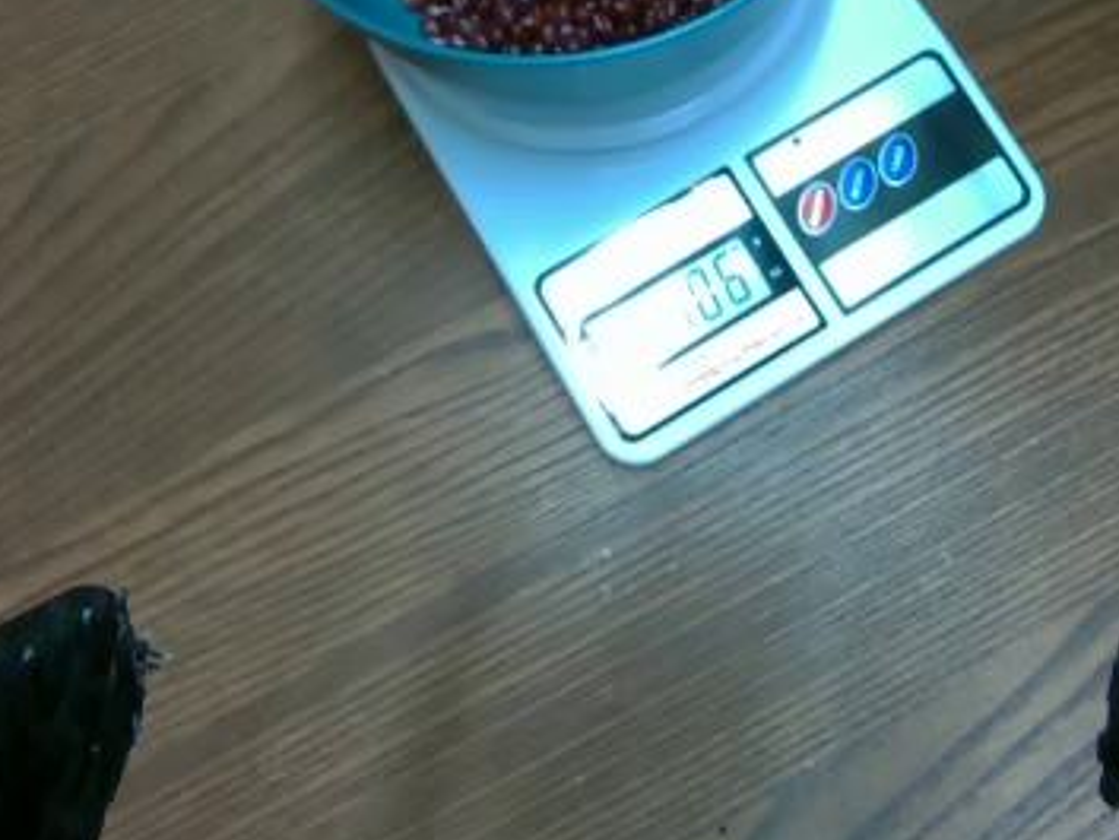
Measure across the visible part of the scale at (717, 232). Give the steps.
True span ≈ 15.2 cm
Edges: (498, 266), (926, 13)
Apparent span = sqrt((926 - 498)^2 + (266 - 13)^2) = 497 px
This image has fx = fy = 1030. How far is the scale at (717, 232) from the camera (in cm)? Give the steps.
Distance from the camera = focal length * true span / apparent span = 1030 * 15.2 / 497 = 31.5 cm
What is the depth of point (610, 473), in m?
0.309
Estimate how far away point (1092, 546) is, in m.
0.295
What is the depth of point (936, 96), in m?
0.311
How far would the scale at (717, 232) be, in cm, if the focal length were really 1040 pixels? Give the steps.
Distance from the camera = focal length * true span / apparent span = 1040 * 15.2 / 497 = 31.8 cm
